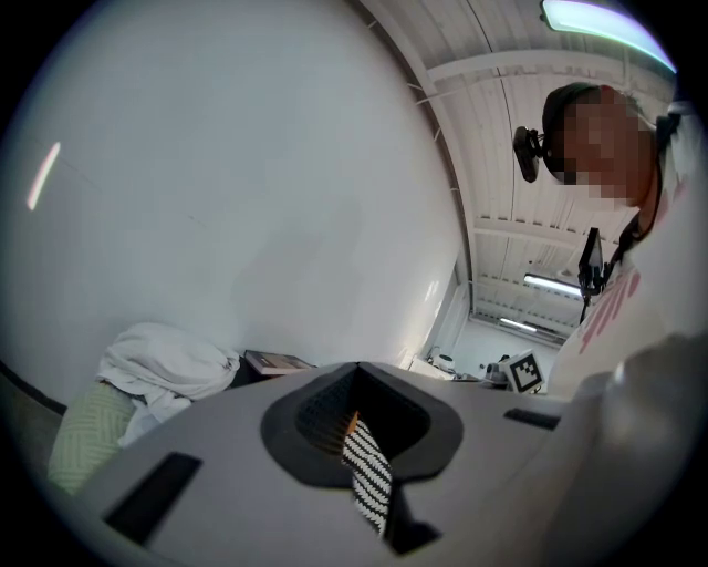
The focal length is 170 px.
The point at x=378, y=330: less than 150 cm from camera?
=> Yes.
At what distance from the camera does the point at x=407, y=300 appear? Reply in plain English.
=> The image puts the point at x=407, y=300 at a depth of 128.8 cm.
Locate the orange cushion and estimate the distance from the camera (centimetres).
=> I can't answer that: there isn't an orange cushion in the photo.
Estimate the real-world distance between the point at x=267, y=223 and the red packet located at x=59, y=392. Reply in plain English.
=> There isn't a red packet in this view.
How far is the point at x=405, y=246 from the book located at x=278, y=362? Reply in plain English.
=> Straight-line distance, the point at x=405, y=246 to the book located at x=278, y=362: 98.5 cm.
